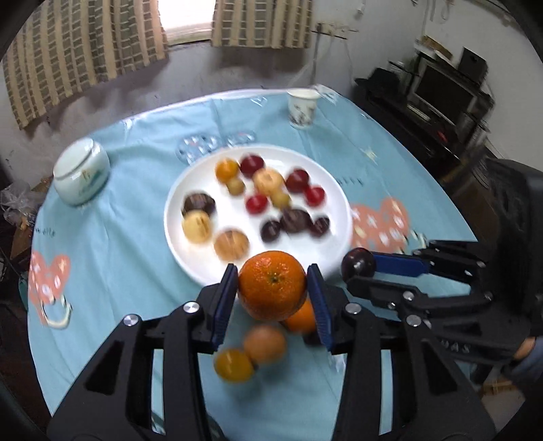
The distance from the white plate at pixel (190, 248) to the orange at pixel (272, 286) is 168 mm.
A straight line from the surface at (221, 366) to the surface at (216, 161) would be 289 mm long.
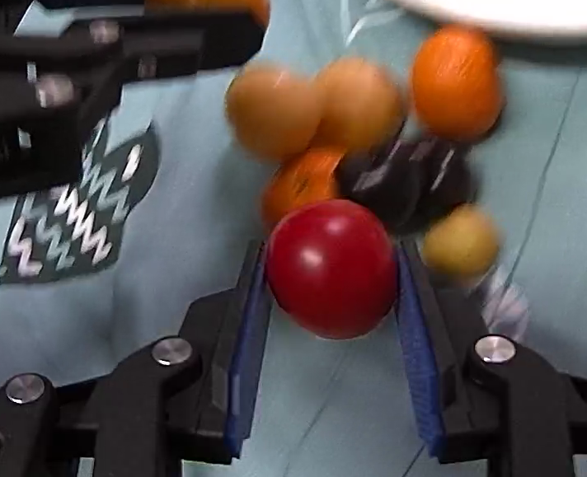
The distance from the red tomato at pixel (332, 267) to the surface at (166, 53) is 60 mm.
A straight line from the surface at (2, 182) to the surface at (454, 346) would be 81 mm long.
